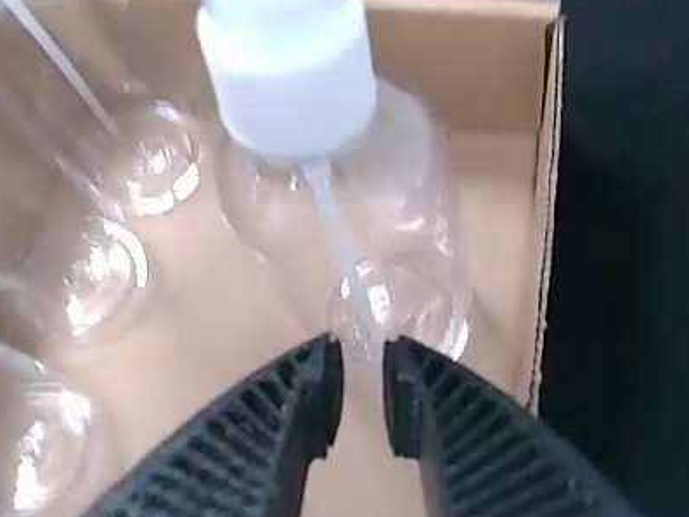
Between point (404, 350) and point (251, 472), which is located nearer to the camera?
point (251, 472)

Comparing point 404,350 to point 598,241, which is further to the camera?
point 598,241

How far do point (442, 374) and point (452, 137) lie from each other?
4.46 inches

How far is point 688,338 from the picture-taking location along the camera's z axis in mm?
189

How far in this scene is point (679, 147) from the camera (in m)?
0.207

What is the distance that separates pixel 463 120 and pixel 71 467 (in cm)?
13.6

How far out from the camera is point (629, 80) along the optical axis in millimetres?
217

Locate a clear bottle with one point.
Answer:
(336,197)

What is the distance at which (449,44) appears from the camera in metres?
0.191

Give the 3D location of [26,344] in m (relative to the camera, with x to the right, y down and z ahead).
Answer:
(-0.085, 0.023, 0.222)

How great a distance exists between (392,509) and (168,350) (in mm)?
72

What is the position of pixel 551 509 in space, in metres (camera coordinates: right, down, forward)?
(0.024, 0.029, 0.091)

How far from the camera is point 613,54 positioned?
22.1 cm

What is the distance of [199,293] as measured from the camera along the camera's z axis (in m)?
0.219

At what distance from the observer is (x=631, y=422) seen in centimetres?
18.6

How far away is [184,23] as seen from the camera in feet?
0.652

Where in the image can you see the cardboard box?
(547,180)

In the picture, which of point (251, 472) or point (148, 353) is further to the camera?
point (148, 353)

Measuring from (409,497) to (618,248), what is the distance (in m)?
0.082
